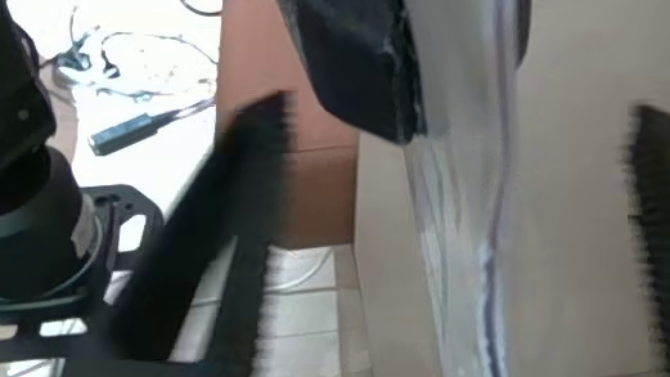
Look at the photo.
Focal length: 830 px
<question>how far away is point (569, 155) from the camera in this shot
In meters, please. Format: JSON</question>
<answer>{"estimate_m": 0.767}</answer>
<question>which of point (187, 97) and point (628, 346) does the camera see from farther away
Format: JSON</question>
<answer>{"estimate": "point (187, 97)"}</answer>
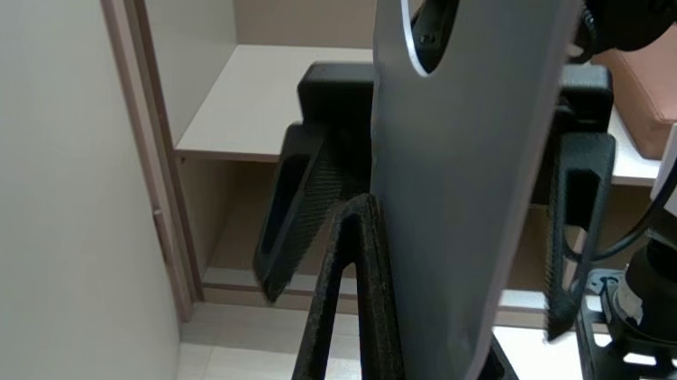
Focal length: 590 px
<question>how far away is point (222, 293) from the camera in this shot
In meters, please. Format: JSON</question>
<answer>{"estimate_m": 1.308}</answer>
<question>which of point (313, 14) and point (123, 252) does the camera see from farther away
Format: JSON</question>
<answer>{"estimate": "point (313, 14)"}</answer>
